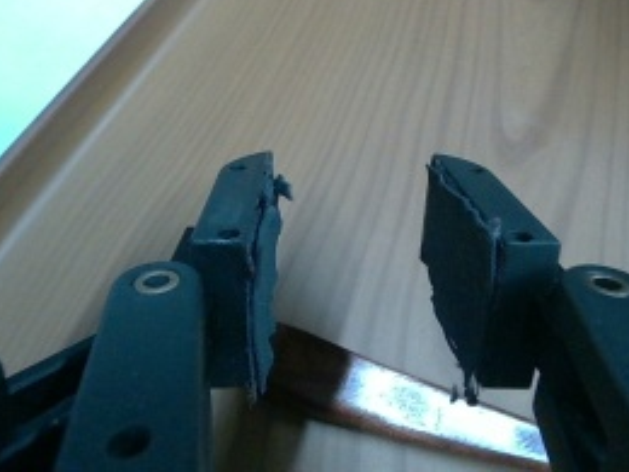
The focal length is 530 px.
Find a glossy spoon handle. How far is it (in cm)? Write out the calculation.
Pixel: (395, 400)
Opposite edges: (398, 440), (421, 382)
Apparent span = sqrt((421 - 398)^2 + (440 - 382)^2) = 62 px
Real span ≈ 1.4 cm
Distance = focal length * real span / apparent span = 530 * 1.4 / 62 = 12.0 cm
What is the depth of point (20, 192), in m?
0.122
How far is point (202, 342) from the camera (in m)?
0.061
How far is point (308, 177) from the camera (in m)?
0.149
